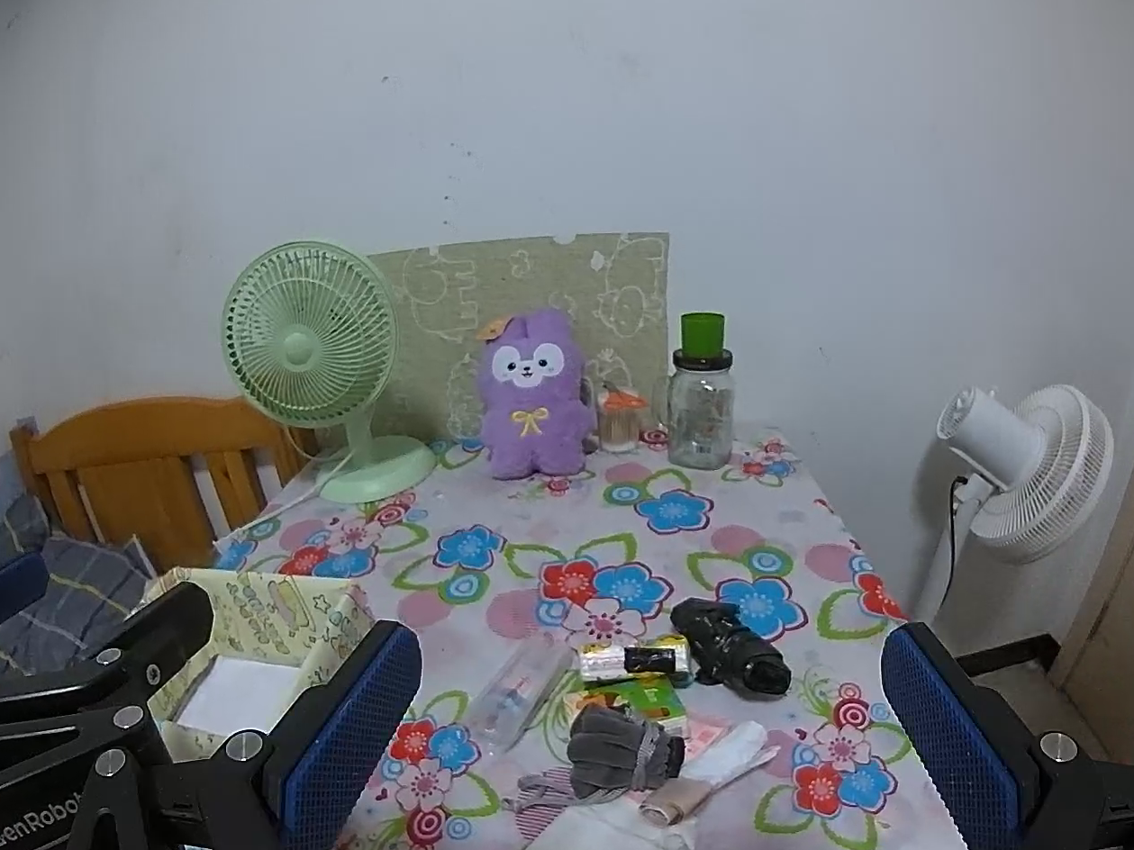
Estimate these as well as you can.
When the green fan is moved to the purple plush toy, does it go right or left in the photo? right
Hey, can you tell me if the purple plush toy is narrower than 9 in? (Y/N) Y.
